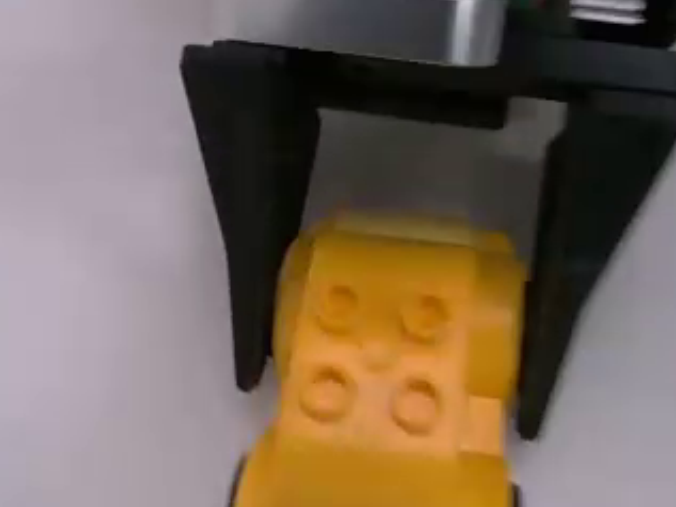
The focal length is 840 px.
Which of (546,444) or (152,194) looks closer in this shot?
(546,444)

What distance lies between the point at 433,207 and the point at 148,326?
8.4cm

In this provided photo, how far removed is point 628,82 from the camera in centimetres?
15.4

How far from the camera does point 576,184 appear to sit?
0.533ft

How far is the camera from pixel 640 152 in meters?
0.158

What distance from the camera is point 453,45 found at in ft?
0.381

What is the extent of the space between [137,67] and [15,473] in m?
0.124

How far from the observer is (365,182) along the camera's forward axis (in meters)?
0.237

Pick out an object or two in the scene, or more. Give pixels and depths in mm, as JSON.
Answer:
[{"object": "car", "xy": [395, 403], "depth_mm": 164}]

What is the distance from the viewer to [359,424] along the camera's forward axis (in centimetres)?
16.3

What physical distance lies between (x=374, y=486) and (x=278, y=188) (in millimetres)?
65

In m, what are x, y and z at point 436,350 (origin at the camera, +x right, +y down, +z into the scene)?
(0.020, 0.019, 0.169)

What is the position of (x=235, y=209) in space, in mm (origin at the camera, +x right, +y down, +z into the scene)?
(-22, -10, 180)

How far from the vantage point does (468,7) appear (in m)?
0.113

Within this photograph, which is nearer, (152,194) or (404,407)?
(404,407)

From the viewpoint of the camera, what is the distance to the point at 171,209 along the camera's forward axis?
0.237 meters

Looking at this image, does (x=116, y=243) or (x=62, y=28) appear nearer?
(x=116, y=243)

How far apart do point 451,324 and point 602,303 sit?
0.221 feet
